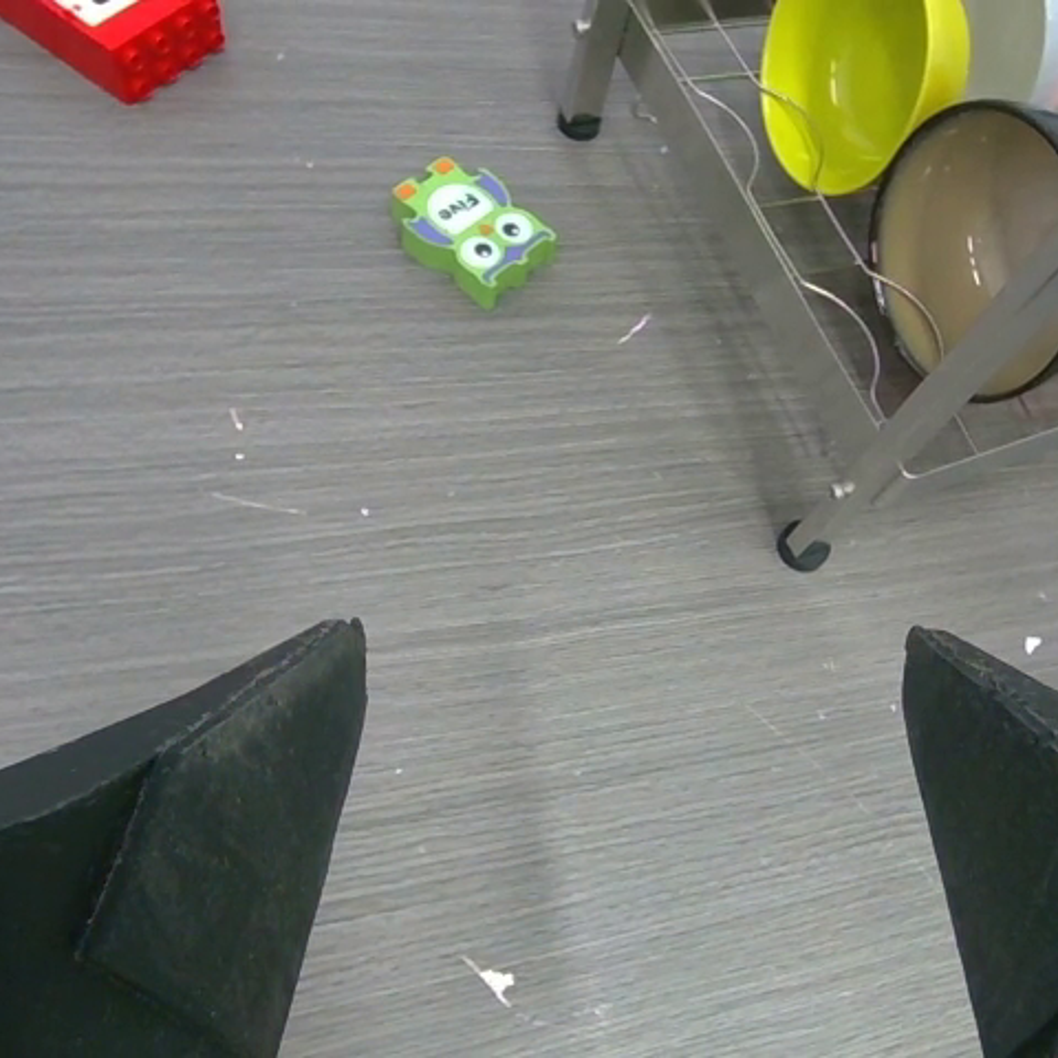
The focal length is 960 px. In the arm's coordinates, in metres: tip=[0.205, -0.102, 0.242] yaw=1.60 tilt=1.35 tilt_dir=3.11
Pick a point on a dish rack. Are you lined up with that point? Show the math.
Dish rack: pixel (911, 430)
Where the gripper would land, going straight down: (484, 857)
Offset right in the image ≈ 0.130 m
Offset up in the image ≈ 0.133 m
Image right, in the arm's axes = (cos(yaw), sin(yaw)) = (cos(1.60), sin(1.60)) = (-0.029, 1.000)
Image up, in the arm's axes = (-sin(yaw), cos(yaw)) = (-1.000, -0.029)
Move = offset right × image right + offset up × image up = 0.130 × (-0.029, 1.000) + 0.133 × (-1.000, -0.029) = (-0.137, 0.126) m
Goal = tip + move = (0.205, -0.102) + (-0.137, 0.126) = (0.068, 0.024) m
Length of the move = √((-0.137)² + 0.126²) = 0.186 m
Lined up (within 0.02 m)? 0.186 ≥ 0.02, so no
